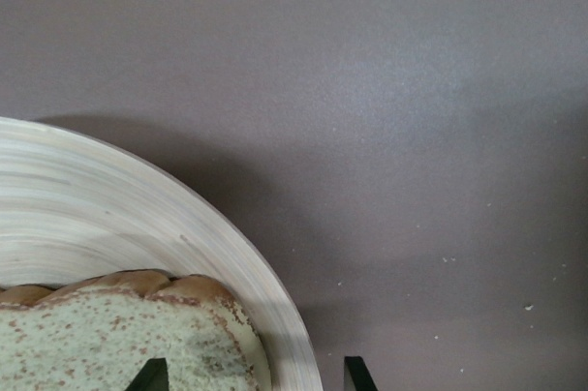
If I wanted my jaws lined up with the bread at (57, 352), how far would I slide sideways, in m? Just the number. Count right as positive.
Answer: -0.10
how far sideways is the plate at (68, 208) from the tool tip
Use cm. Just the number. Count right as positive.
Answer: -9
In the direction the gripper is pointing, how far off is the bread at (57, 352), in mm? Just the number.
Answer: 15
